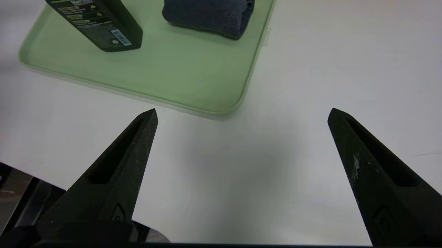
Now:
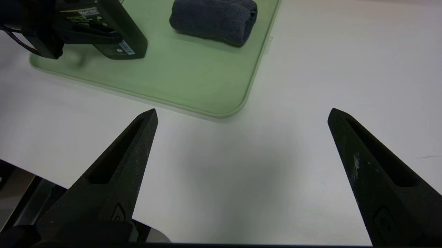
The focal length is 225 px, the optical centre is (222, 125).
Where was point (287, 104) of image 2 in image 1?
[286, 100]
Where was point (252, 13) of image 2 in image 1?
[249, 3]
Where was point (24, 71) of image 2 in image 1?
[14, 68]
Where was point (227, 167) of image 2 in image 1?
[225, 165]
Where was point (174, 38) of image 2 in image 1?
[169, 30]
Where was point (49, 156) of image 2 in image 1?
[46, 157]
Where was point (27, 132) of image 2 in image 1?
[21, 133]
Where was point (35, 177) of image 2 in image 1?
[33, 178]
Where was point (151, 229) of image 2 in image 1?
[150, 229]
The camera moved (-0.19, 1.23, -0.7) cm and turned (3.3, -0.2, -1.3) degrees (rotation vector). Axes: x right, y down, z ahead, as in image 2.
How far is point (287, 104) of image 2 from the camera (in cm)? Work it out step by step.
Match in image 1: (286, 100)
Lens distortion: small
With the camera's turn undone = (286, 100) rotated by (-3.3, 0.2, 1.3) degrees = (287, 114)
Parallax in y = 114 - 104 = 10 px
Pixels from centre = 114 - 125 = -11 px
Depth = (focal length * move down - pixels from centre * move ahead) / parallax = (225 * 1.23 - (-11) * (-0.7)) / 10 = (276.75 - 7.7) / 10 = 269.05 / 10 = 26.9 cm
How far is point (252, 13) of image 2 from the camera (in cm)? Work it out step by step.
Match in image 1: (249, 3)
Lens distortion: small
With the camera's turn undone = (249, 3) rotated by (-3.3, 0.2, 1.3) degrees = (252, 20)
Parallax in y = 20 - 13 = 7 px, too small to triangulate
Depth by eye: about 29.8 cm
